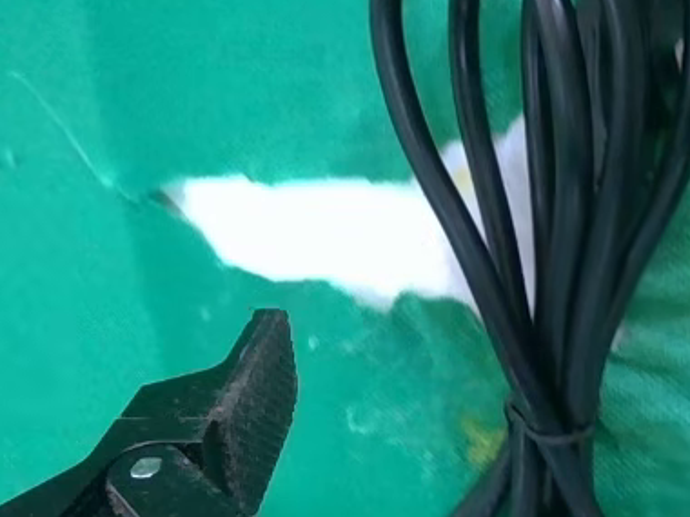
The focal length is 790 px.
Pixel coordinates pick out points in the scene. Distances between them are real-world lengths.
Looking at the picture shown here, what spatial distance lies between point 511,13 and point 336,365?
0.306ft

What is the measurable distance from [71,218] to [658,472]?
15.7cm

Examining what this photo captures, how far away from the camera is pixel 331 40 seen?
0.18 metres

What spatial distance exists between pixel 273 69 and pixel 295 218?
34 mm

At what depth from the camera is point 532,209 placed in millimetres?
149

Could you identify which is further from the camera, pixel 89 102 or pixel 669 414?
pixel 89 102

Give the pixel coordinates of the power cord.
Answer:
[581, 209]

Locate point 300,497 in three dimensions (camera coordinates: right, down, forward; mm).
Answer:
(-11, 64, 213)

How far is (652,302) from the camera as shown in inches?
6.27

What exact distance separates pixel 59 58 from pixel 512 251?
4.78 inches

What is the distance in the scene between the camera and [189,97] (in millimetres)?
196

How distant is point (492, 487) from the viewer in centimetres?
17.8

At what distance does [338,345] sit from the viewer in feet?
0.65

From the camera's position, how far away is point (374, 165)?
7.17 inches

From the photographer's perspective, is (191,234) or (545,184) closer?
(545,184)

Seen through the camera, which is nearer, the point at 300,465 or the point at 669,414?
the point at 669,414

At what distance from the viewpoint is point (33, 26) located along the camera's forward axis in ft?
0.68

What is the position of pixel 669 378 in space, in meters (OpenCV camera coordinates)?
(0.070, 0.026, 0.161)
